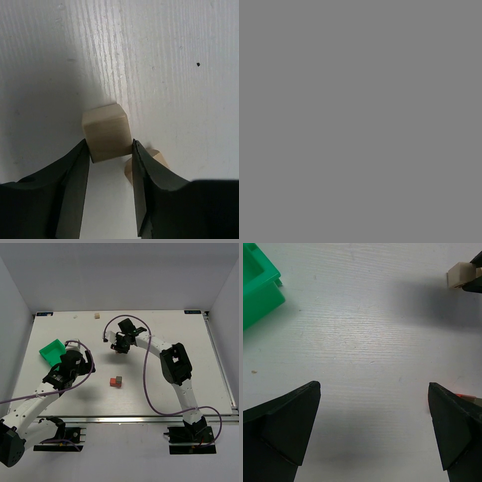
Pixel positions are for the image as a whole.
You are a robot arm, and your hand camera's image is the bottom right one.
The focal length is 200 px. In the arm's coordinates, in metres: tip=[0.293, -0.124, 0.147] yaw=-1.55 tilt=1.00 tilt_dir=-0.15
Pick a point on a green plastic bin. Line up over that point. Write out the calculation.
Green plastic bin: at (244, 287)
Where the gripper would land: (354, 384)
Offset right in the image ≈ -0.114 m
Offset up in the image ≈ 0.092 m
Image right, in the arm's axes = (cos(yaw), sin(yaw)) = (cos(-1.55), sin(-1.55)) = (0.021, -1.000)
Image up, in the arm's axes = (-sin(yaw), cos(yaw)) = (1.000, 0.021)
Move = offset right × image right + offset up × image up = -0.114 × (0.021, -1.000) + 0.092 × (1.000, 0.021) = (0.090, 0.116) m
Goal = tip + move = (0.293, -0.124) + (0.090, 0.116) = (0.383, -0.008) m
Length of the move = √(0.090² + 0.116²) = 0.147 m
Lined up before moving (within 0.02 m)? 0.147 ≥ 0.02, so no
